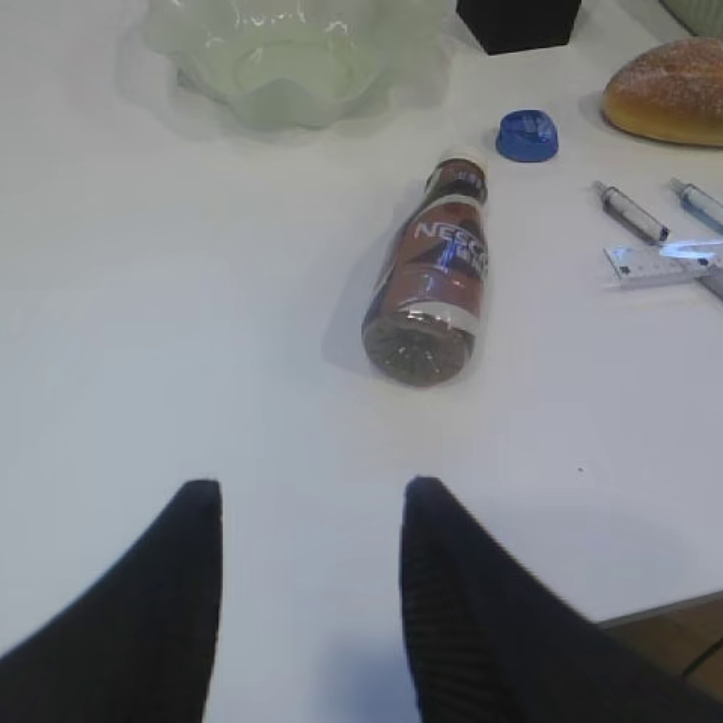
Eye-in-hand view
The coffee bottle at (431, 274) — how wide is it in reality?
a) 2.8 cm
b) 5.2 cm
b

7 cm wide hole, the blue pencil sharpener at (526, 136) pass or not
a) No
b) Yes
b

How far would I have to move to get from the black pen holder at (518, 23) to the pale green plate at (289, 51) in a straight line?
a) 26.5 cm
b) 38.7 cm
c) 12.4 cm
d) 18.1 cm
d

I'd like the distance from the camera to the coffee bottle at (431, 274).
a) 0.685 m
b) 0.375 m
b

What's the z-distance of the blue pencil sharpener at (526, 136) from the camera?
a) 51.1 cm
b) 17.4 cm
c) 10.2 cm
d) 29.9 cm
a

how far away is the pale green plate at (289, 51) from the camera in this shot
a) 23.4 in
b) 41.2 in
a

